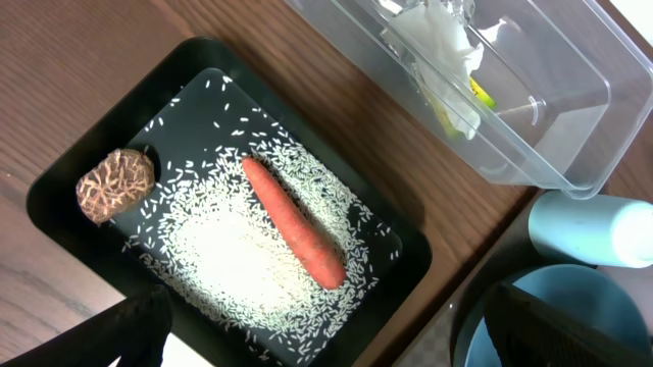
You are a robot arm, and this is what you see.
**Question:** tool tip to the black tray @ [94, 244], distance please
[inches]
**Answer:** approximately 9.9 inches

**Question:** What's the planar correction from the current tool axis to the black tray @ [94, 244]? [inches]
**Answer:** 7.4 inches to the left, 3.4 inches down

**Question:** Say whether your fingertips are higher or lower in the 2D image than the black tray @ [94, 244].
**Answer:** lower

